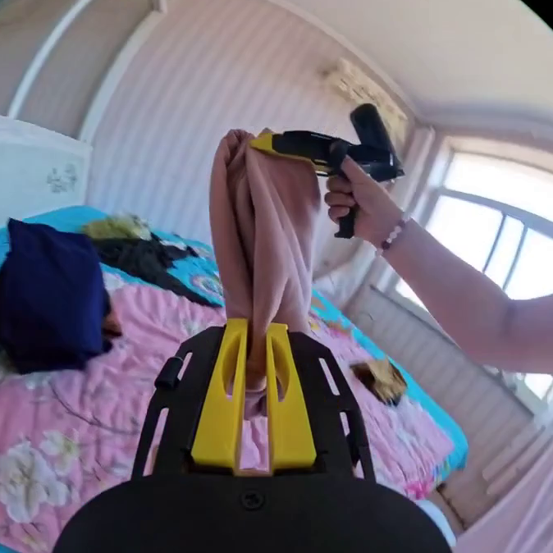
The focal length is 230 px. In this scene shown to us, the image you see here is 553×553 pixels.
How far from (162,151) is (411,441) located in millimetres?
2333

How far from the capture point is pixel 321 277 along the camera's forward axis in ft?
7.771

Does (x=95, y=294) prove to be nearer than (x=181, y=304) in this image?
Yes

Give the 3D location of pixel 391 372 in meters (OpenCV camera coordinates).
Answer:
(0.600, 0.463, 1.033)

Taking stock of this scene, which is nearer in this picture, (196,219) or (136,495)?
(136,495)

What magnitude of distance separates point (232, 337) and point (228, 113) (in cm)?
211.7

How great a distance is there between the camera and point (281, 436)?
0.059 meters

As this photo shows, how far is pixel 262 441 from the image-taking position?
15.11 inches

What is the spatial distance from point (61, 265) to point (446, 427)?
1.563 meters

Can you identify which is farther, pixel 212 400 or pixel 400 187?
pixel 400 187

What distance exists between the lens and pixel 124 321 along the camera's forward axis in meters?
0.535

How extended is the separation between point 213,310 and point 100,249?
59.3cm

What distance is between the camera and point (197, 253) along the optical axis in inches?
58.50

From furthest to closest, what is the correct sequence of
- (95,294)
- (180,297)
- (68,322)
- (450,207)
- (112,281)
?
(450,207) → (180,297) → (112,281) → (95,294) → (68,322)

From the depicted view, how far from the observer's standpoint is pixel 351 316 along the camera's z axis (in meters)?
2.415

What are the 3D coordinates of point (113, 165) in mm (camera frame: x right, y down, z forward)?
(-1260, -952, 1478)

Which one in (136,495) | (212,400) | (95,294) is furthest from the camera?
(95,294)

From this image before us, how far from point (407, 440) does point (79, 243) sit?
1.160 meters

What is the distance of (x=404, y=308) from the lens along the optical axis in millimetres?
1996

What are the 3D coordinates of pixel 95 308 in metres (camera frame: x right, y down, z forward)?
(-0.352, 0.048, 0.363)

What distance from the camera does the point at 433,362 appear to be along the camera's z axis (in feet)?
5.155

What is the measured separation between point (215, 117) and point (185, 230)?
98.8cm

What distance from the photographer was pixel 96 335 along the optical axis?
1.138ft
